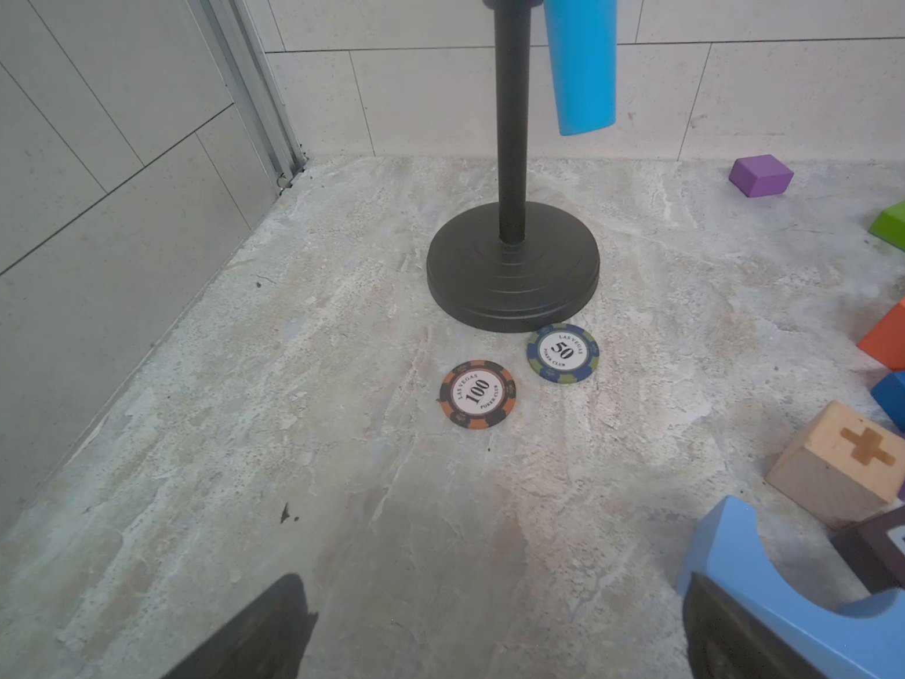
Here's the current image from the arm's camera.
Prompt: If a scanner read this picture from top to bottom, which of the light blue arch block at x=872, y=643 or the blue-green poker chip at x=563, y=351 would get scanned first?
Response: the blue-green poker chip

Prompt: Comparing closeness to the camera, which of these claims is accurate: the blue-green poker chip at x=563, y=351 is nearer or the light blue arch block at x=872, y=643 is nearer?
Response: the light blue arch block is nearer

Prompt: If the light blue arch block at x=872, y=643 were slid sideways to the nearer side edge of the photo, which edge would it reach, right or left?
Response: right

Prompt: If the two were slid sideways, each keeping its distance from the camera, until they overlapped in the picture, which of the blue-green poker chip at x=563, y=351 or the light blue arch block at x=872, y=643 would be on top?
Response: the light blue arch block

